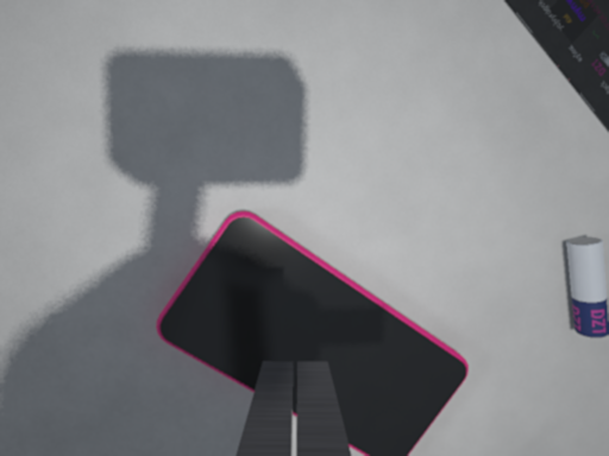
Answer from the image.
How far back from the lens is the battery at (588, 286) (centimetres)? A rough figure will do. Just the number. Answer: 18
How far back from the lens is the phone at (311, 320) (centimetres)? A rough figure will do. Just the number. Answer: 17
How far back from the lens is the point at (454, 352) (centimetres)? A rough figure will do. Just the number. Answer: 18
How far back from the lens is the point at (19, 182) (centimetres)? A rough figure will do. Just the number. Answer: 15
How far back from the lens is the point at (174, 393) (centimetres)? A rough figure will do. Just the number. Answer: 17
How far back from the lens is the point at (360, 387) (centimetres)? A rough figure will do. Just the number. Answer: 17
